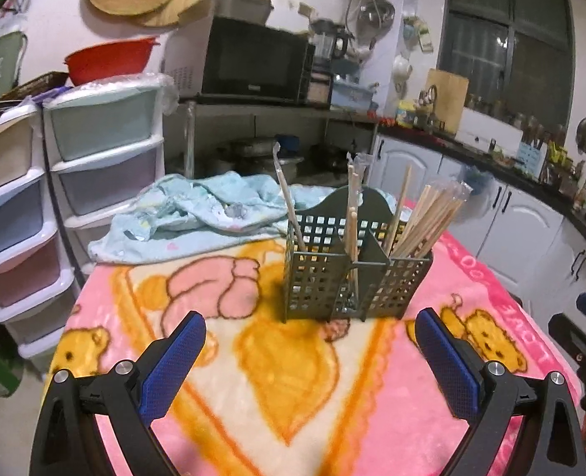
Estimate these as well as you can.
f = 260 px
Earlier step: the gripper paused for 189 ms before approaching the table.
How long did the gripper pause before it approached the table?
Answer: It paused for 189 ms.
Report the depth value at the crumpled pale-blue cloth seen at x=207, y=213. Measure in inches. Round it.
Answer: I'd say 18 in.
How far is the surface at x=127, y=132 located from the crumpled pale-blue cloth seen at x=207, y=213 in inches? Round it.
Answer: I'd say 14 in.
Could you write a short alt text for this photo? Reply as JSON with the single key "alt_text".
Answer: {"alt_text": "A gripper reaches toward a dark green caddy of wooden utensils on a colourful cloth in a kitchen."}
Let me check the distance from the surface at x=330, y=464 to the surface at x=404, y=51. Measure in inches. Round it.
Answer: Approximately 86 in.
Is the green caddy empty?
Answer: No, it has several wooden utensils standing in it.
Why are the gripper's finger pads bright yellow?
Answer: They're blue, not yellow.
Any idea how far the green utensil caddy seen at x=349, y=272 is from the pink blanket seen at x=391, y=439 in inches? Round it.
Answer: Around 8 in, point to point.
